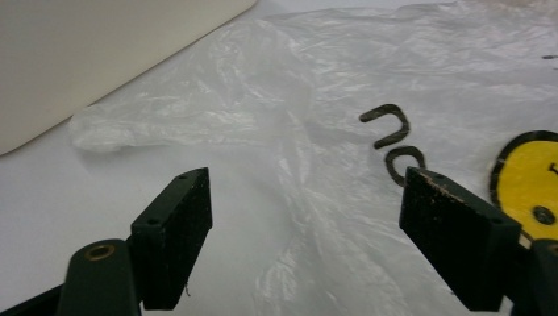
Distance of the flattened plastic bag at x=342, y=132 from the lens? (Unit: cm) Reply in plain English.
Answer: Roughly 18.6 cm.
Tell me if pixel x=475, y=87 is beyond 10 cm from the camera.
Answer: yes
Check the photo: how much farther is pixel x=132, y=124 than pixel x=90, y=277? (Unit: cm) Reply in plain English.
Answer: The gap is 13.2 cm.
